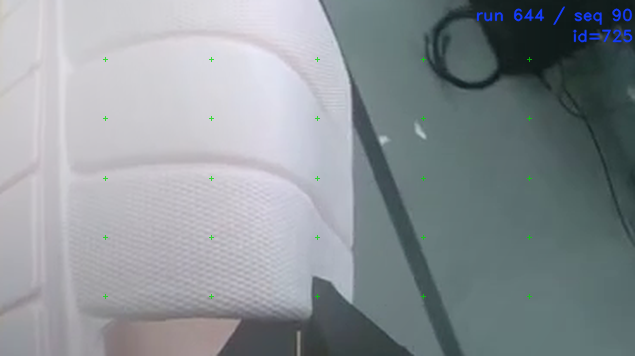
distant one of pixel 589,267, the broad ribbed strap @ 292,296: Pixel 589,267.
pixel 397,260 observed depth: 171 cm.
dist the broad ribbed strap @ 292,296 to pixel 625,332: 247 cm.
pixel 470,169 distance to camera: 206 cm.
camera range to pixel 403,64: 208 cm.
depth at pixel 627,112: 260 cm.
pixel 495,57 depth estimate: 230 cm.
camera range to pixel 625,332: 221 cm.
